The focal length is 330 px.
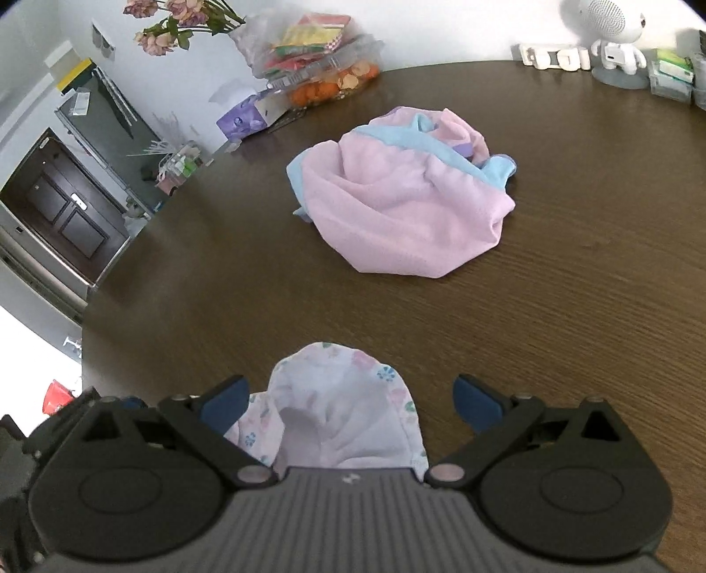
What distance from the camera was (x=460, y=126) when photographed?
0.23 meters

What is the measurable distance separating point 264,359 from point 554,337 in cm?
19.2

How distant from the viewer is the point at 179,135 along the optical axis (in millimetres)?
1804

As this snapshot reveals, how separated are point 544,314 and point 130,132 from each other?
3173 mm

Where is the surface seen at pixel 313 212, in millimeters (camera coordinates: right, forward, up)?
(-28, 233, 64)

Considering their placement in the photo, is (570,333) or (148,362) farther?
(148,362)

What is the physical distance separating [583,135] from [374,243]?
21.9 centimetres

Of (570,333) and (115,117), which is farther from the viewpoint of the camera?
(115,117)

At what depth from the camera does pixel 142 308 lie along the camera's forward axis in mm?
407

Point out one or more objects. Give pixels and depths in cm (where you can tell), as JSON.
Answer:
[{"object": "purple tissue box", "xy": [242, 117], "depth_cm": 58.7}, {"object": "table", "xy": [573, 308], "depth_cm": 14.9}, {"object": "floral garment", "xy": [344, 410]}]

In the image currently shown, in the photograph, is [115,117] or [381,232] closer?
[381,232]

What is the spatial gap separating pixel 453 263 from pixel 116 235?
4430 mm

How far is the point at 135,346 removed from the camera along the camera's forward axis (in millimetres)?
357

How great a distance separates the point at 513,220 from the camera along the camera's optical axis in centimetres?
20.0

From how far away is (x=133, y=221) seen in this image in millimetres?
3029

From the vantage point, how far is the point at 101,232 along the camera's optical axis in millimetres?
3183

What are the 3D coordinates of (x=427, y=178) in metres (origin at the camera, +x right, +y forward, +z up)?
(0.055, 0.227, 0.090)

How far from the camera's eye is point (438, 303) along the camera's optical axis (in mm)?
193
